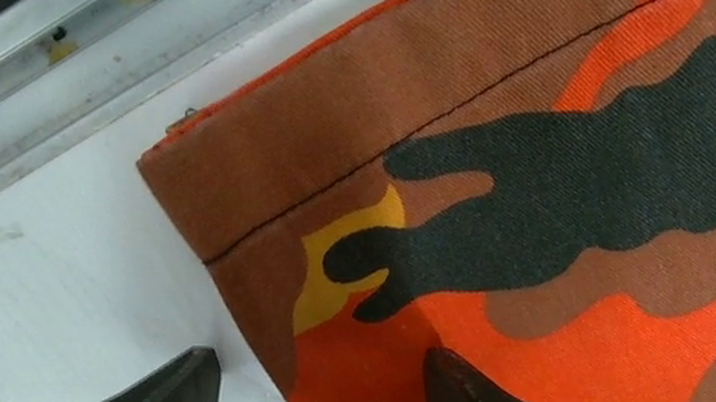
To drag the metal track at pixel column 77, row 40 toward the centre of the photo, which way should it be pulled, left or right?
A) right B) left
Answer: A
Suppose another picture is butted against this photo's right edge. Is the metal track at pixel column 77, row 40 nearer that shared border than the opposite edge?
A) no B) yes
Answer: A
